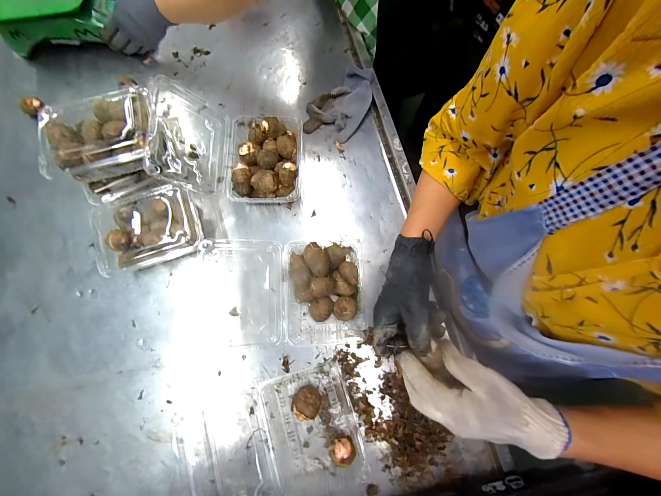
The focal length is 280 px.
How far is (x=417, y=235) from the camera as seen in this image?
0.341 metres

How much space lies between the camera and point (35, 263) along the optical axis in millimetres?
521

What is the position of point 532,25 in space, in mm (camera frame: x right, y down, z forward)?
(146, -161, 202)

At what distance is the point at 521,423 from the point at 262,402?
1.199 ft

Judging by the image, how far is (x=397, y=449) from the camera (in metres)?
0.442

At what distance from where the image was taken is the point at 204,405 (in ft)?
1.523

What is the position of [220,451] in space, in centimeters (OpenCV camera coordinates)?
(-17.7, 32.9, 45.2)

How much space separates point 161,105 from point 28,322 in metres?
0.477

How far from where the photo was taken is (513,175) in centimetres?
26.5

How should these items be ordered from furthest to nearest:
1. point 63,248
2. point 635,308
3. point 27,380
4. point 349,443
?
point 63,248 → point 27,380 → point 349,443 → point 635,308

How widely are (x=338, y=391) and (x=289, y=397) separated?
83 mm

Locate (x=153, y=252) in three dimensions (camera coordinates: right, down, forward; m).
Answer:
(-0.292, 0.007, 0.461)

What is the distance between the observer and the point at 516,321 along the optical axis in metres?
0.313

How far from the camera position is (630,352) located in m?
0.215

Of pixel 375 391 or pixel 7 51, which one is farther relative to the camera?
pixel 7 51

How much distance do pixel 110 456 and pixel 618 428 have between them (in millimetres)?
676

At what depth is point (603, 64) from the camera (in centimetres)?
16.5

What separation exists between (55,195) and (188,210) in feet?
1.029

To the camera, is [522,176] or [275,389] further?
[275,389]

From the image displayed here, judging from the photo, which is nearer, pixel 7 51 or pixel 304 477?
pixel 304 477

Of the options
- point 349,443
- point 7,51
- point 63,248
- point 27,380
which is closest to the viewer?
point 349,443

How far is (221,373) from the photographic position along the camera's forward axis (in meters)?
0.476

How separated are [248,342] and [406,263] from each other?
1.035 ft
